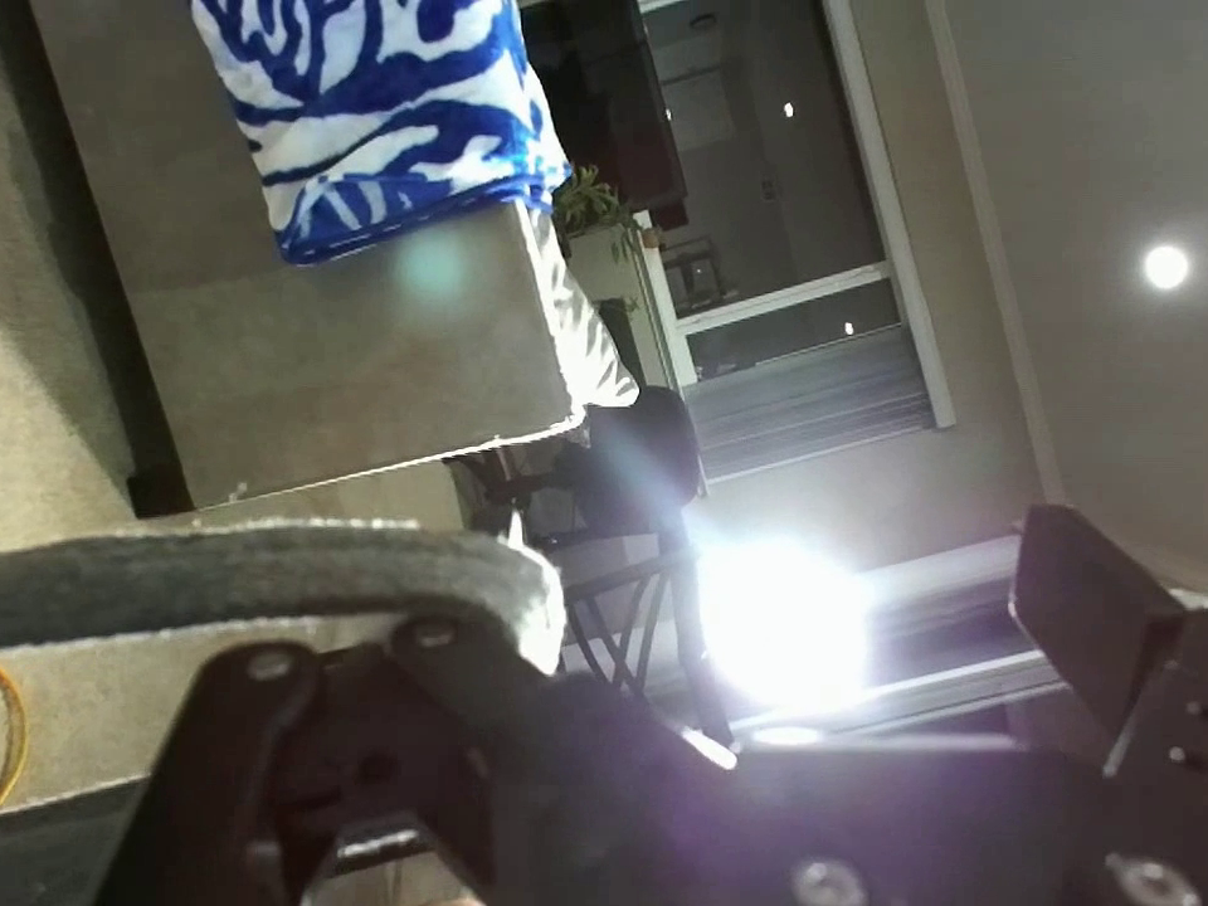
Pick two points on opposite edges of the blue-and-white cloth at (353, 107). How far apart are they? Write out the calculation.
Actual span ~ 41.0 cm
Opposite edges: (245, 133), (530, 66)
Apparent span = sqrt((530 - 245)**2 + (133 - 66)**2) = 293 px
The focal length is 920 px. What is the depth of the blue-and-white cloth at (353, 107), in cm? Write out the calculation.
Depth = focal length * actual span / apparent span = 920 * 41.0 / 293 = 128.7 cm
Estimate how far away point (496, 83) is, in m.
1.264
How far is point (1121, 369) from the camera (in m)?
3.149
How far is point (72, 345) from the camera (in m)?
1.461
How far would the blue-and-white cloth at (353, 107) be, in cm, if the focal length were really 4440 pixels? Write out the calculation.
Depth = focal length * actual span / apparent span = 4440 * 41.0 / 293 = 621.3 cm
